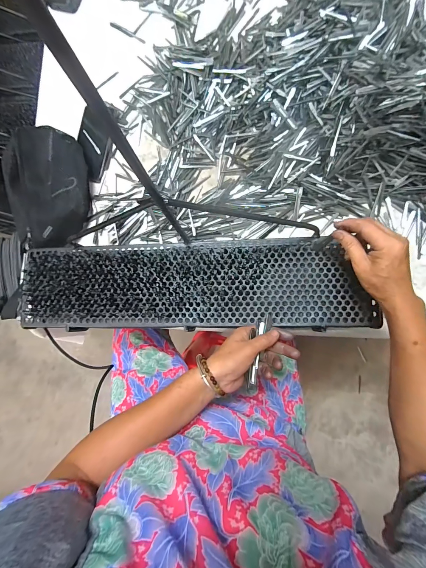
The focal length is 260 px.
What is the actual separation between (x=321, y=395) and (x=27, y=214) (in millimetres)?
1104

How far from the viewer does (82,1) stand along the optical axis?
24.77 inches

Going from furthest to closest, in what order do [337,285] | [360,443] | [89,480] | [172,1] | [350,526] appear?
1. [360,443]
2. [172,1]
3. [337,285]
4. [89,480]
5. [350,526]

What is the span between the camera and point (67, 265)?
460mm

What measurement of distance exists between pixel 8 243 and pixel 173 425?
53.1 cm

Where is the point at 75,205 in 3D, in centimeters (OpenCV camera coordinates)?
(-28.2, -16.1, 52.7)

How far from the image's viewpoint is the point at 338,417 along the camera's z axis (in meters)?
1.00

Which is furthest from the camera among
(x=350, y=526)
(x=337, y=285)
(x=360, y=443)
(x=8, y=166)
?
(x=360, y=443)

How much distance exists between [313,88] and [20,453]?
5.473 feet

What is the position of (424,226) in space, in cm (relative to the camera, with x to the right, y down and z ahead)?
(38.3, -10.5, 46.5)

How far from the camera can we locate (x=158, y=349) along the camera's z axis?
578mm

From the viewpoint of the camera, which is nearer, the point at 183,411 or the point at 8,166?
the point at 183,411

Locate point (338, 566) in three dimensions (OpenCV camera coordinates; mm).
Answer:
(97, 219, 199)

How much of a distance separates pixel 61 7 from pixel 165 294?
2.517 feet

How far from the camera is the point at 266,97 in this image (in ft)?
1.63

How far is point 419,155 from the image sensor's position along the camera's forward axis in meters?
0.44

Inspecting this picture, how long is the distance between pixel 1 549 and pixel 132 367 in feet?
1.15

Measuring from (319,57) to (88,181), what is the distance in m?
0.50

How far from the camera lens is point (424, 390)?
1.030 ft

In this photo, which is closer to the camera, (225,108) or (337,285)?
(337,285)

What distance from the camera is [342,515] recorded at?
242mm

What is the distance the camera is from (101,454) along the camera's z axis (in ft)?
1.05

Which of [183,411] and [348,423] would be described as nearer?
[183,411]
